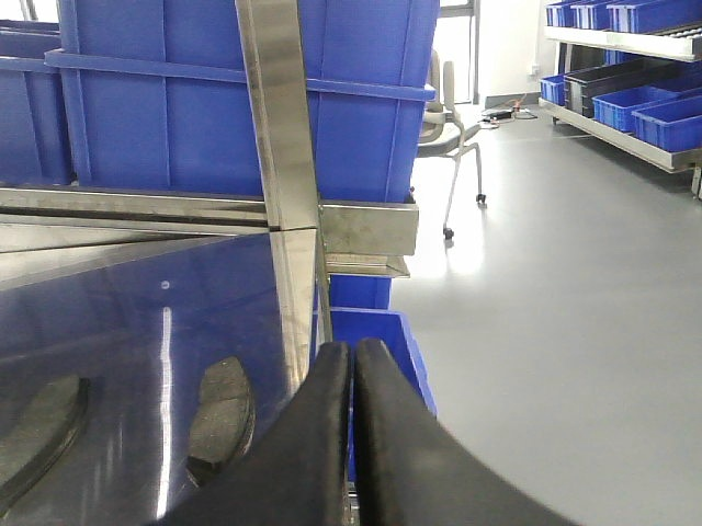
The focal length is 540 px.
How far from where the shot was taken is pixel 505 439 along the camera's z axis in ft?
5.936

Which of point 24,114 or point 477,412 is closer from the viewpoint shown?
point 24,114

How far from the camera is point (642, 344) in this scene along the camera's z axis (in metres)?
2.320

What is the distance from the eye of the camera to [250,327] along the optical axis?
46.8cm

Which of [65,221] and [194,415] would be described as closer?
[194,415]

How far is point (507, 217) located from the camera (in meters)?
3.584

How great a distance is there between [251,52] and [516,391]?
184.3 cm

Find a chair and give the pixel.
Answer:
[449, 122]

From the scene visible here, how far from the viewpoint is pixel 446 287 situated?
2754 millimetres

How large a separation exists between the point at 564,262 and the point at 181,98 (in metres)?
2.719

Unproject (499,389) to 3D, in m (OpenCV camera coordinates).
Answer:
(0.567, 0.552, 2.096)

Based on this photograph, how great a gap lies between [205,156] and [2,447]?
1.516 ft

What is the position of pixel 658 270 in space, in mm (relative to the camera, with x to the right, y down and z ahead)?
(1612, 125, 2881)

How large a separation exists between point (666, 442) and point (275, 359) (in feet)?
6.148

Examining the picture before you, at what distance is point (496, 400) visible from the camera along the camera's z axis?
6.640 ft

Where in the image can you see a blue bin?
(380,334)

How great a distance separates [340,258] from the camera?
83.7 centimetres

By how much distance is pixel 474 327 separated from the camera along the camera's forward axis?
248.7 centimetres

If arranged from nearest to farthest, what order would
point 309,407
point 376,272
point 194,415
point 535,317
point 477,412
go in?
point 309,407 < point 194,415 < point 376,272 < point 477,412 < point 535,317
